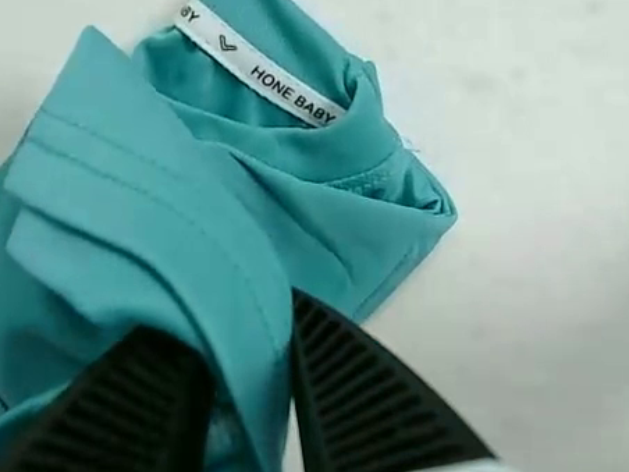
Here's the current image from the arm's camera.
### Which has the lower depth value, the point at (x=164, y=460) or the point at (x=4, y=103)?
the point at (x=164, y=460)

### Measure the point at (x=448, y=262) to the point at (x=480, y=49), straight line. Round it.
roughly 7 cm

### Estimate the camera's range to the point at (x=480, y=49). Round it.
roughly 20 cm

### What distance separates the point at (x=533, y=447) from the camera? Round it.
roughly 23 cm

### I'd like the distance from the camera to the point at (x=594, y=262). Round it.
roughly 21 cm

